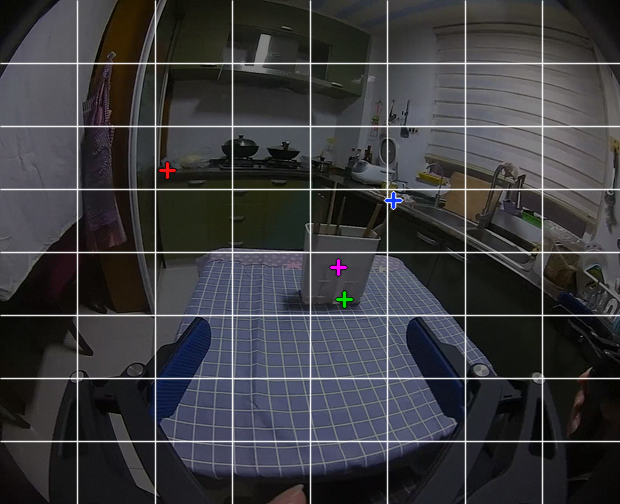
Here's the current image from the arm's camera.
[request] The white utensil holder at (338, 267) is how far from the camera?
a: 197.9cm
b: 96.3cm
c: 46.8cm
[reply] c
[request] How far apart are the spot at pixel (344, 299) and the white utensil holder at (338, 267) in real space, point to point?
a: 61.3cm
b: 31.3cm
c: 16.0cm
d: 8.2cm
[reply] d
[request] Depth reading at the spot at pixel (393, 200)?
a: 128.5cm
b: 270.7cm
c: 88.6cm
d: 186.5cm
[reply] a
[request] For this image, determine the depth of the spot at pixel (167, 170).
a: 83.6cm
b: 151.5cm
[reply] b
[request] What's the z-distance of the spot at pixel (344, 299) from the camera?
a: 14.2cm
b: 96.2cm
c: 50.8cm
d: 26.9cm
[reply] c
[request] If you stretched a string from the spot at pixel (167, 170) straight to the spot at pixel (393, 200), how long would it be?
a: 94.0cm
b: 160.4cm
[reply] b
